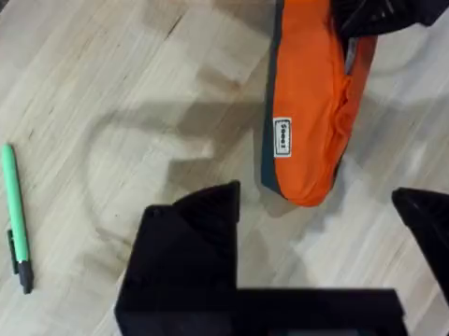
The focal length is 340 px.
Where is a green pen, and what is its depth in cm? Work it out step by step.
Position in the image: (15, 210)
Endpoints: (4, 145), (26, 293)
Apparent size = √((26 − 4)² + (293 − 145)²) = 150 px
True size ≈ 14.3 cm
Depth = focal length × true size / apparent size = 340 × 14.3 / 150 = 32.4 cm
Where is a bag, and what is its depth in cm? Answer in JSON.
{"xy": [308, 111], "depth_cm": 29.5}
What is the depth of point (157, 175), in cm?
34.9
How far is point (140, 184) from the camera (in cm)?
34.7
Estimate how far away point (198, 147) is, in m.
0.35
